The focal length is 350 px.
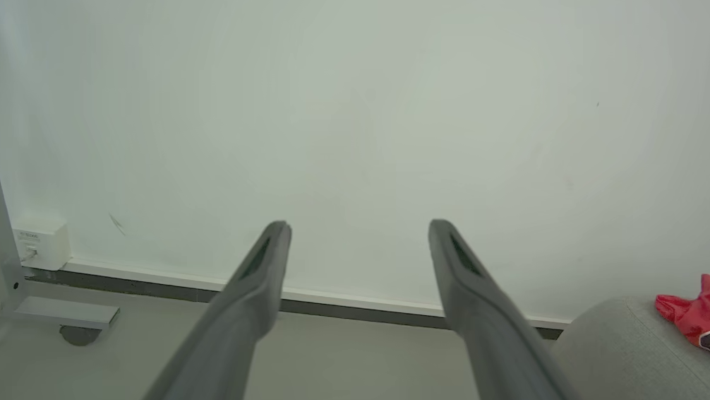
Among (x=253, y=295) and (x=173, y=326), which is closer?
(x=253, y=295)

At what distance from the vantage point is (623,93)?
0.639m

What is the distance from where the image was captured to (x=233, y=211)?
0.688 meters

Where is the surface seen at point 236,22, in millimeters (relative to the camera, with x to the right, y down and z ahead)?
(-188, -283, 546)

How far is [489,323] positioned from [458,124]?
620 mm

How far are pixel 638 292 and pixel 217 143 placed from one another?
1072mm

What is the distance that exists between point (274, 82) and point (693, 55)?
77.0 centimetres

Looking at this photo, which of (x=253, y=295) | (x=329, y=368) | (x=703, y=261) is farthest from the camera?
(x=703, y=261)

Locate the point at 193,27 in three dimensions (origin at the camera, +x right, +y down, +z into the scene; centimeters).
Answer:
(-25.8, -27.6, 54.4)

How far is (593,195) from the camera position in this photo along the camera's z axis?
73.2cm

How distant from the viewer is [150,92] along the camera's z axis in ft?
1.905

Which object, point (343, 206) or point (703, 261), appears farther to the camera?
point (703, 261)

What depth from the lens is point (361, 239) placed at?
0.739 meters

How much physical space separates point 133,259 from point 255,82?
1.521ft

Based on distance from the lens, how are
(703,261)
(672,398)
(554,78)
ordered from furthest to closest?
1. (703,261)
2. (554,78)
3. (672,398)

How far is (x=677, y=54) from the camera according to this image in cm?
61.1

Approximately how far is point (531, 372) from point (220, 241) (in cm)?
72.7

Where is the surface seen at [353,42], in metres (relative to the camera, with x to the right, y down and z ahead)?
(-0.002, -0.260, 0.571)

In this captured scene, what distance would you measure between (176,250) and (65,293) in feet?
0.828

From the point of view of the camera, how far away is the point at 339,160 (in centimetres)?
65.8

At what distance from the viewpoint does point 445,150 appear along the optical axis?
0.664 meters

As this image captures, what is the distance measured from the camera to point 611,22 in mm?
582
